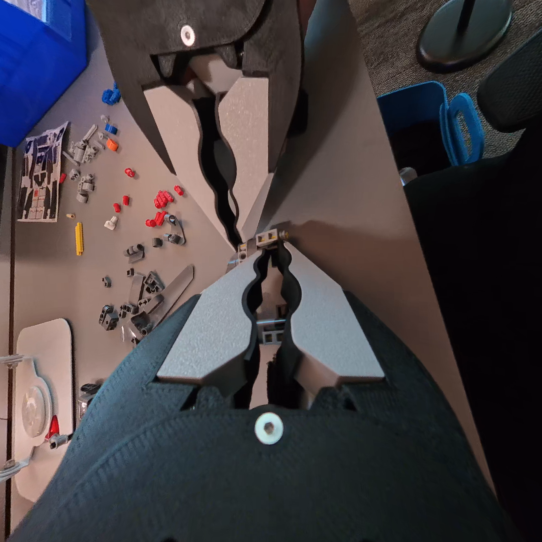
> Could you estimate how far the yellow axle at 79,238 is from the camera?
Approx. 11.5 inches.
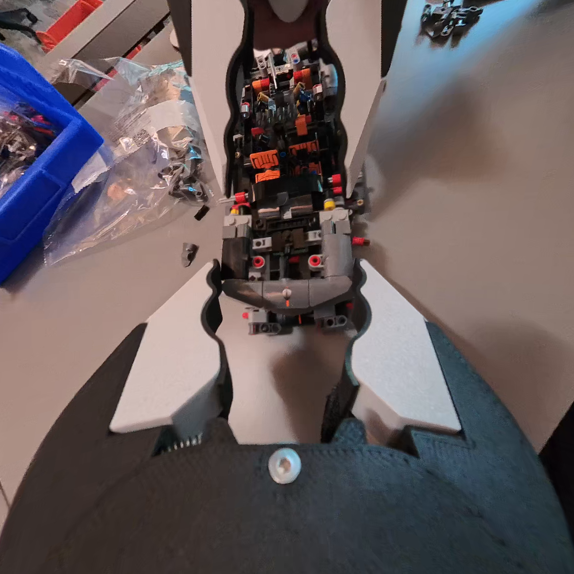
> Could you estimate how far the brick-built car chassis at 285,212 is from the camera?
Approx. 6.7 inches.
